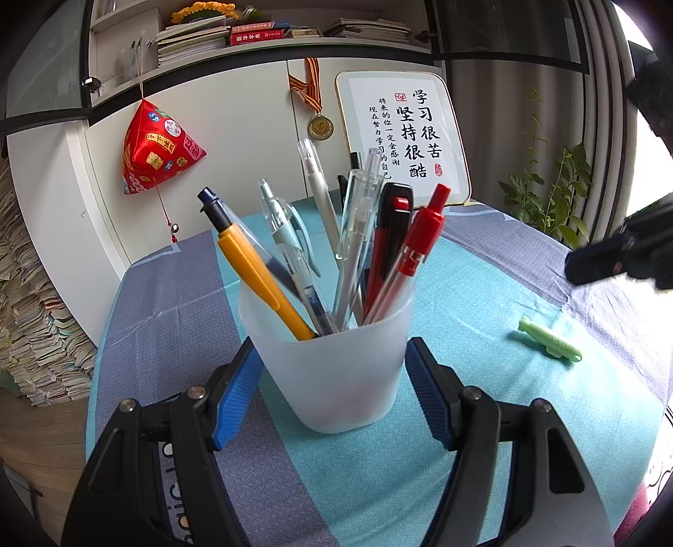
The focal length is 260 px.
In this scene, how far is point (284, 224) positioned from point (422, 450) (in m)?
0.141

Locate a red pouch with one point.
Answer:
[158, 147]

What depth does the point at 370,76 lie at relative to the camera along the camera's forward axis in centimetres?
31.6

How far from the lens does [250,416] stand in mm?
142

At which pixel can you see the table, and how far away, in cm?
(522, 378), 13.5 cm

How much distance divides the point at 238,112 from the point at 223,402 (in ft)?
1.970

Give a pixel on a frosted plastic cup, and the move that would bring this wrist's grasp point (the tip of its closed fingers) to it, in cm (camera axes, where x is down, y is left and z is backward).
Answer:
[332,379], offset (0.4, 0.2, 4.1)

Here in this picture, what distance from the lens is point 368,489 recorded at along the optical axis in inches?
3.96

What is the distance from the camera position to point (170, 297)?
25.3 cm

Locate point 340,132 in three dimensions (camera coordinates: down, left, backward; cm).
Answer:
(-36.6, -0.6, -59.1)

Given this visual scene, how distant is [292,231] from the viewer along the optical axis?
0.115m

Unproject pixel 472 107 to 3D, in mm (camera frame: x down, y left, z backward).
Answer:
(-573, -461, -655)

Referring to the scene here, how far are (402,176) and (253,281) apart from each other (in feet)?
1.047

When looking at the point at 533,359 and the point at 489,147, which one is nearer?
the point at 533,359

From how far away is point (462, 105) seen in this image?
689 mm

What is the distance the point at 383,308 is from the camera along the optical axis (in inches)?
3.66

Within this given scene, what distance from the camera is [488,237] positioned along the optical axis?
0.287 m

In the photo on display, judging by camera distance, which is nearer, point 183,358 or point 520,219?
point 183,358

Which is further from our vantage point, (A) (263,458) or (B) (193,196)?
(B) (193,196)

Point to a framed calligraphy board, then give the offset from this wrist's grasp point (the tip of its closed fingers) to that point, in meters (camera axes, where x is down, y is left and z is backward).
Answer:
(404, 139), offset (-0.238, -0.100, -0.211)

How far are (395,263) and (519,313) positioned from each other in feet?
0.572
